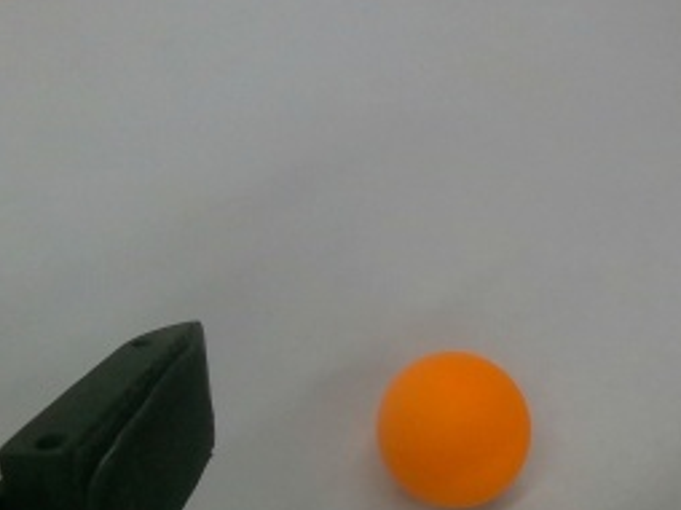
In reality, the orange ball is 38 millimetres wide.
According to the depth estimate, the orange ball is 141 millimetres from the camera.
